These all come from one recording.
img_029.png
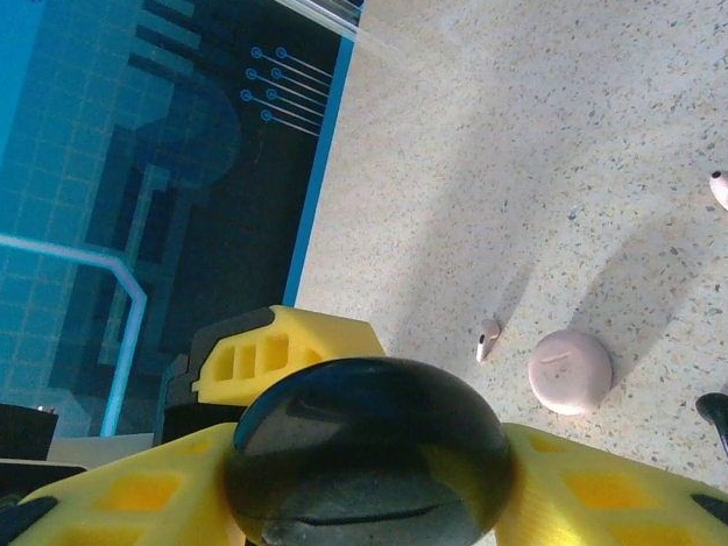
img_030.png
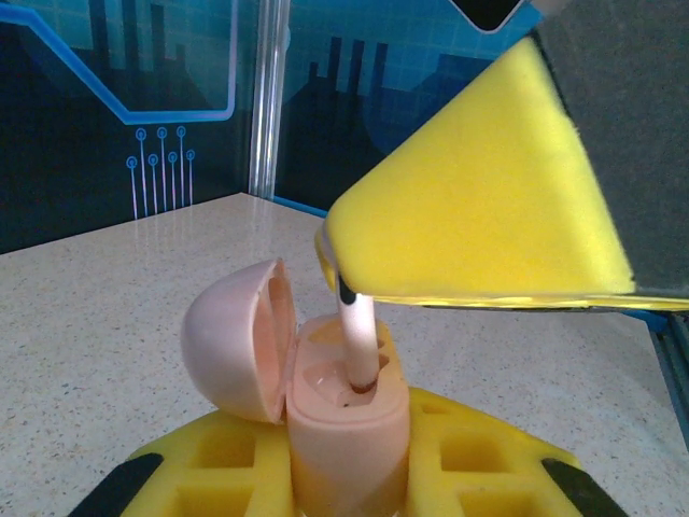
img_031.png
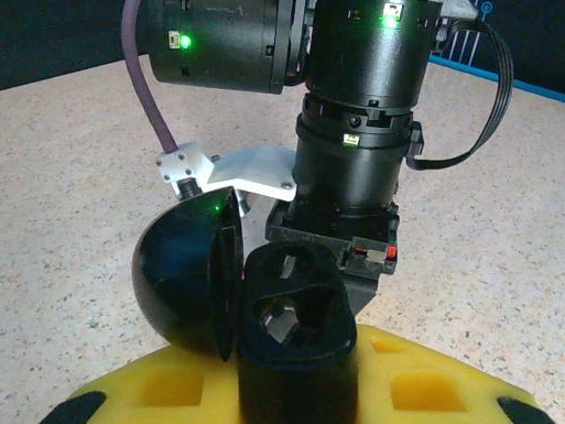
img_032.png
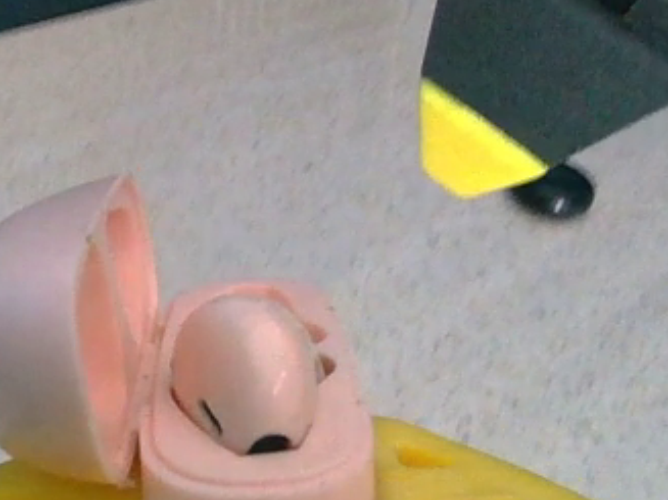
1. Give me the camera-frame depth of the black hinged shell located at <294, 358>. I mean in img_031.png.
2.5 inches
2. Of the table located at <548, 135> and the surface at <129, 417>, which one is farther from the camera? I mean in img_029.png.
the surface at <129, 417>
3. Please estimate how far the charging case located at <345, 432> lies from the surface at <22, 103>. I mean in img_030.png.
22.6 inches
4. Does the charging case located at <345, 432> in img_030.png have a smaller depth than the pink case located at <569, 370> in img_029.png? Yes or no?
yes
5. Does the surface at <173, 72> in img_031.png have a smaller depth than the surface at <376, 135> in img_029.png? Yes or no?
yes
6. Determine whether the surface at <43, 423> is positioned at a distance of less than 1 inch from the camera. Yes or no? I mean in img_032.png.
no
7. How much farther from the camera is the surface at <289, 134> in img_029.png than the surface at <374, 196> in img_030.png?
28.2 inches
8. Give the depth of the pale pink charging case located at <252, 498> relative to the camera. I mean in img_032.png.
2.4 inches
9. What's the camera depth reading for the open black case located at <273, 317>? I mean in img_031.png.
3.0 inches
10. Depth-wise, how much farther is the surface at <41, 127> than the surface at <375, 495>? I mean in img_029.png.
21.2 inches
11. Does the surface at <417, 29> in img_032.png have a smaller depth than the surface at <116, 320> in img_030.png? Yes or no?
no
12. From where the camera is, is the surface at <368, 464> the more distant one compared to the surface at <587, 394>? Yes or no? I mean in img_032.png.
no
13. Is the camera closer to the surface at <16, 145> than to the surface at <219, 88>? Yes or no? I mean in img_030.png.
yes
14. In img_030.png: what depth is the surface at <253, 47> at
29.3 inches
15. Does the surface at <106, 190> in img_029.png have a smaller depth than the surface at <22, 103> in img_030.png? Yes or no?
no
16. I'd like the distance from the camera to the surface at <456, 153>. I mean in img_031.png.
18.5 inches
